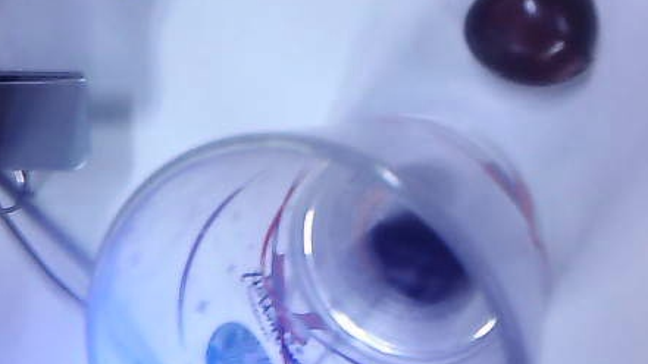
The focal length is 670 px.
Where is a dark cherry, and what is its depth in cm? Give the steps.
Position in the image: (416, 259)
Edges: (384, 222), (446, 301)
Size in the image = sqrt((446 - 384)^2 + (301 - 222)^2) = 100 px
Actual size: about 2.7 cm
Distance = focal length * actual size / size in the image = 670 * 2.7 / 100 = 18.1 cm
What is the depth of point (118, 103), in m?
0.23
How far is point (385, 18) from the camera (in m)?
0.19
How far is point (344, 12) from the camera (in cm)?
19.4
